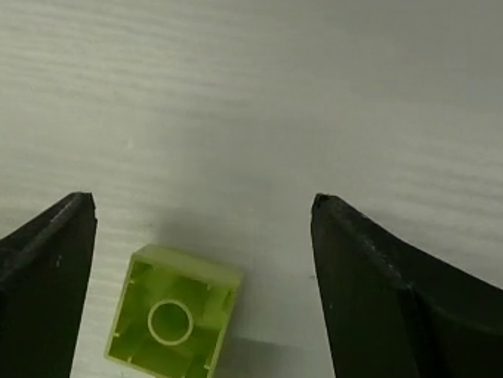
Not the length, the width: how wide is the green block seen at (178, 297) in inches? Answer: 1.2
